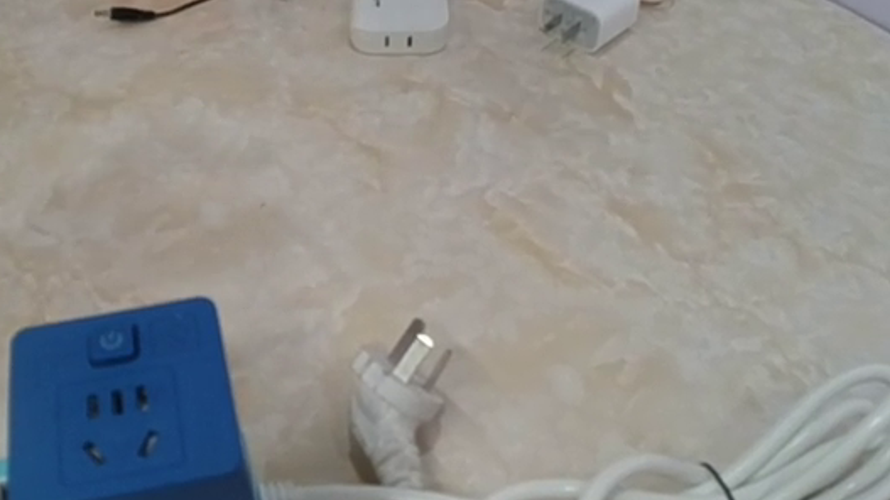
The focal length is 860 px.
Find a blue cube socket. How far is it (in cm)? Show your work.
Location: (132, 495)
Edges: (10, 482), (242, 441)
Size in pixels = √((242 - 10)² + (482 - 441)²) = 236 px
Real size ≈ 5.8 cm
Distance = focal length · real size / size in pixels = 860 · 5.8 / 236 = 21.1 cm
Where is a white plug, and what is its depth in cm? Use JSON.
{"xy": [590, 9], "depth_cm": 46.7}
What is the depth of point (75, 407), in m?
0.212
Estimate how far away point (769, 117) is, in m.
0.437
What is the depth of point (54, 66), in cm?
48.2
